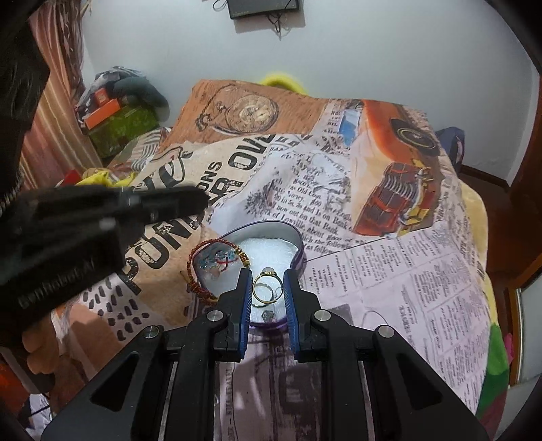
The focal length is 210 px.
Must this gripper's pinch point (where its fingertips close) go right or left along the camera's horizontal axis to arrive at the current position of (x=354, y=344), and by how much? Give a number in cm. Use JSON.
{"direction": "right", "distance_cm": 3.1}

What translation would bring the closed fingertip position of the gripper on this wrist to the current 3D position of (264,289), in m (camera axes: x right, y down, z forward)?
(-0.001, 0.017, 0.038)

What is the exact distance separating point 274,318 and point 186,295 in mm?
96

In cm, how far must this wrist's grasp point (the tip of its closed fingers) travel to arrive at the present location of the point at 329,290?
7.8

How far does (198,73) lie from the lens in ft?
3.657

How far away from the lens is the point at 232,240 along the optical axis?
20.1 cm

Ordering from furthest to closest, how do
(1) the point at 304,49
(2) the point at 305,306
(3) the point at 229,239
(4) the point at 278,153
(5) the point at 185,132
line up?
1. (1) the point at 304,49
2. (5) the point at 185,132
3. (4) the point at 278,153
4. (3) the point at 229,239
5. (2) the point at 305,306

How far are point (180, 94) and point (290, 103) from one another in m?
1.187

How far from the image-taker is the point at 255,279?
176 mm

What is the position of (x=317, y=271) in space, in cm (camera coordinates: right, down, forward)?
(5.1, 4.5, 19.3)

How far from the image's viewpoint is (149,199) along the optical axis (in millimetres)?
94

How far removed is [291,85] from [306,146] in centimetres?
106.3

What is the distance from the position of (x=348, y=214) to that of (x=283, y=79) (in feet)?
3.910

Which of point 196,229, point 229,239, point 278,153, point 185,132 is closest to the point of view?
point 229,239

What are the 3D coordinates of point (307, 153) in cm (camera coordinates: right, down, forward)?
(5.7, -9.5, 26.7)

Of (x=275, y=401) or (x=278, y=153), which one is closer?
(x=275, y=401)

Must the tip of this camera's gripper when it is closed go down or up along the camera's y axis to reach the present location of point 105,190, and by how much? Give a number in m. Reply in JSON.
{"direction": "up", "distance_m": 0.057}

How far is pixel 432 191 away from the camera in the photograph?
0.809 ft

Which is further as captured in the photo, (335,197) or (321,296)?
(335,197)

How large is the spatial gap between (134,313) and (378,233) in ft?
0.879

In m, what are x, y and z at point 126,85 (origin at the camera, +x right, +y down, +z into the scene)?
(-0.974, -0.978, 0.996)

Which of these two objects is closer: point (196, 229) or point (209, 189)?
point (196, 229)

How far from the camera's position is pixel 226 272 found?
0.179m

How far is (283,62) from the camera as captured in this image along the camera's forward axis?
97.0cm

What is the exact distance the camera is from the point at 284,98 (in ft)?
1.804

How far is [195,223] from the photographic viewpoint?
228mm

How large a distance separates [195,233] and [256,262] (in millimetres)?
81
